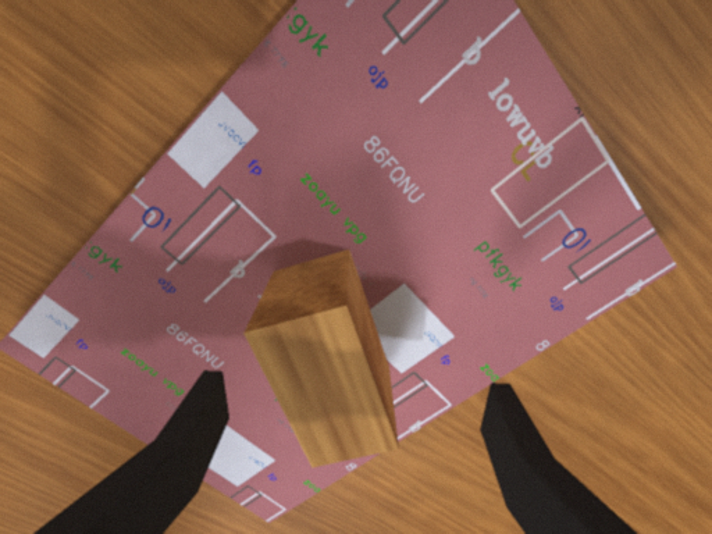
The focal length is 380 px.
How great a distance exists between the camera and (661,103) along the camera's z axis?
135 mm

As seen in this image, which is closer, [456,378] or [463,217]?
[463,217]

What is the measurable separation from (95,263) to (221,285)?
0.048 m

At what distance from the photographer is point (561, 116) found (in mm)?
124

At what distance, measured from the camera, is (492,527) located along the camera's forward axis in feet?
0.761

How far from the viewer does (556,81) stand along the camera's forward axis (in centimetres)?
12.0

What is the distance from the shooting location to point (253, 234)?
0.141 m

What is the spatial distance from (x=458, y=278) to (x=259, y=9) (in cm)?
11.6

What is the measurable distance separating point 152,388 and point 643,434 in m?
0.247

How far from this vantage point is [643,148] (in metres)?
0.141

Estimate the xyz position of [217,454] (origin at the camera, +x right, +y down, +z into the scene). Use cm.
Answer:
(-6.8, 9.2, 18.7)

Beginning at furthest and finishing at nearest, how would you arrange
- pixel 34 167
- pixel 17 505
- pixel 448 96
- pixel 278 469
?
pixel 17 505, pixel 278 469, pixel 34 167, pixel 448 96

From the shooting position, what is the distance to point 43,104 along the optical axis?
13.6cm

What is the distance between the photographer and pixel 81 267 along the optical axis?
14.6 centimetres

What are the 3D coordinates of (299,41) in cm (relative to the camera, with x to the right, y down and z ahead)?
(-1.7, -6.9, 11.5)

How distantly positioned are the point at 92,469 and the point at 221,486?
0.260ft

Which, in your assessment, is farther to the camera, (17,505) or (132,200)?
(17,505)
